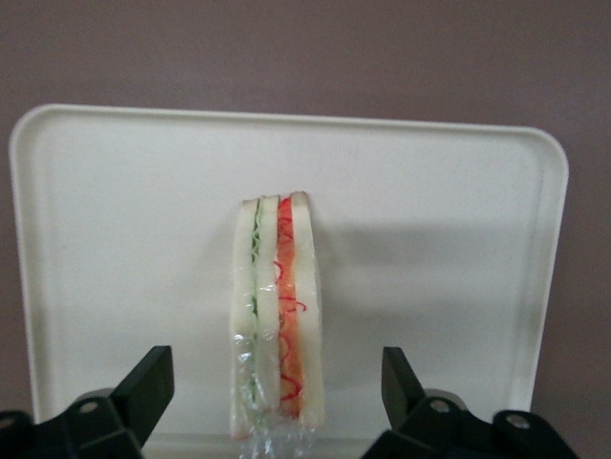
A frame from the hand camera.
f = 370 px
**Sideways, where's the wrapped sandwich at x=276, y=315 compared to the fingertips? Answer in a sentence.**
To line the gripper up with the wrapped sandwich at x=276, y=315, it needs to move 0.2 inches left.

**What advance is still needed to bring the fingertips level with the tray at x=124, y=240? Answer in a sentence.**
The forward distance from the fingertips along the approach axis to the tray at x=124, y=240 is 4.2 inches.

